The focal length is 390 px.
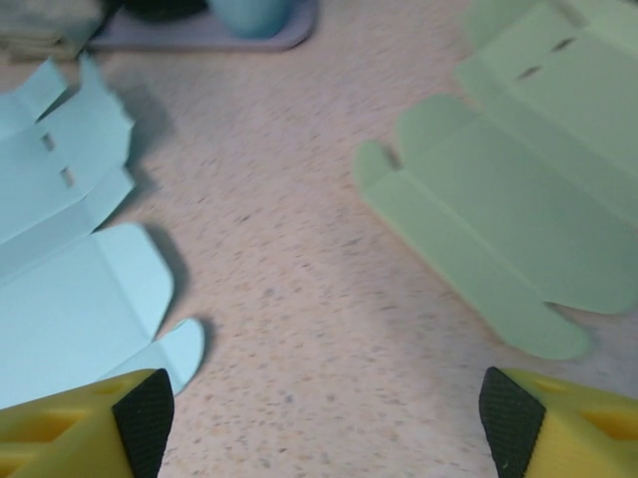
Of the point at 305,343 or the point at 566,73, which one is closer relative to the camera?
the point at 305,343

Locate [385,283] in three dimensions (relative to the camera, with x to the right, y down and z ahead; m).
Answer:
(0.046, 0.029, 0.278)

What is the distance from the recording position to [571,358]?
0.233 meters

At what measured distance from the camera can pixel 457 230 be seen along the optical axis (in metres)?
0.291

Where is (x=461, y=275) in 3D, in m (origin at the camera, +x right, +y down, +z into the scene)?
(0.099, 0.023, 0.275)

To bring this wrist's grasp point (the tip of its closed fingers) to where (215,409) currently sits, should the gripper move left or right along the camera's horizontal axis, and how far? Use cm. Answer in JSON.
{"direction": "left", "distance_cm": 6.8}

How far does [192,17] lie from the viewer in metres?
0.398

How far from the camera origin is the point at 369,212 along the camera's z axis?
303 mm

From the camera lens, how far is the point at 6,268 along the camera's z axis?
11.48 inches

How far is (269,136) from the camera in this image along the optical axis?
1.104ft

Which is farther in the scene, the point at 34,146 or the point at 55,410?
the point at 34,146

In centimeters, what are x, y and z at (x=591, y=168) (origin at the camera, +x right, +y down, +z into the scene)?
(21.7, -6.0, 31.0)

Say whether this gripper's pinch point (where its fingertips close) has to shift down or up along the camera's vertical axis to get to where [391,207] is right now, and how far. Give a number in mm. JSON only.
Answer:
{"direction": "up", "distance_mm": 62}

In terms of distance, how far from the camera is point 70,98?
13.99 inches

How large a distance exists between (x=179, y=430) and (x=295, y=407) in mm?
73

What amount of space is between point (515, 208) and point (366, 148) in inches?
4.80

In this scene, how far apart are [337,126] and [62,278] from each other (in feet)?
0.813

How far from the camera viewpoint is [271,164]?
324mm

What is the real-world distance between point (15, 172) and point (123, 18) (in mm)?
195

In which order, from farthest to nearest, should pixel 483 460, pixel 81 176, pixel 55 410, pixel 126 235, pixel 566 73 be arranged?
pixel 566 73 > pixel 81 176 > pixel 126 235 > pixel 483 460 > pixel 55 410

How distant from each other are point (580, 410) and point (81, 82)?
450 mm

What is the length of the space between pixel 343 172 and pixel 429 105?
3.70 inches

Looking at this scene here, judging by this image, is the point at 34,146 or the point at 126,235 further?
the point at 34,146

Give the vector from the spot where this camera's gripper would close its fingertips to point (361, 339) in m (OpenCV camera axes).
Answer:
(0.026, 0.030, 0.169)

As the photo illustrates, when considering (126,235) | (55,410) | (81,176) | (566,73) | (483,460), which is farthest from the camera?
(566,73)

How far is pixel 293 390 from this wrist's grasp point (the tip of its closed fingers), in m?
0.168

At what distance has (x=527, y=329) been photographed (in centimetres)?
25.1
